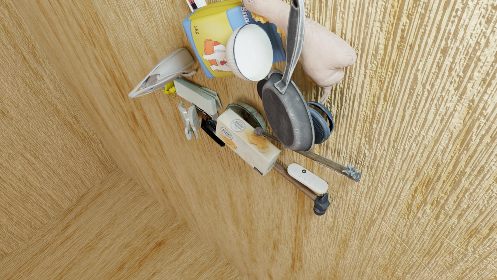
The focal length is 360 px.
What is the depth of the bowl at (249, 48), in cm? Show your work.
Endpoints: (249, 23), (249, 80)
Actual size ~ 12.2 cm
Apparent size = 80 - 23 = 57 px
Depth = focal length * actual size / apparent size = 360 * 12.2 / 57 = 77.1 cm
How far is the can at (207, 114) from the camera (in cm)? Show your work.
Endpoints: (194, 105), (218, 114)
Actual size ~ 8.8 cm
Apparent size = sqrt((218 - 194)**2 + (114 - 105)**2) = 26 px
Depth = focal length * actual size / apparent size = 360 * 8.8 / 26 = 121.8 cm
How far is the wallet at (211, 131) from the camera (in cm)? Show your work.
Endpoints: (201, 120), (225, 143)
Actual size ~ 12.3 cm
Apparent size = sqrt((225 - 201)**2 + (143 - 120)**2) = 33 px
Depth = focal length * actual size / apparent size = 360 * 12.3 / 33 = 134.2 cm
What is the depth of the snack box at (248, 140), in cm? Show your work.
Endpoints: (217, 117), (274, 165)
Actual size ~ 22.4 cm
Apparent size = sqrt((274 - 217)**2 + (165 - 117)**2) = 75 px
Depth = focal length * actual size / apparent size = 360 * 22.4 / 75 = 107.5 cm
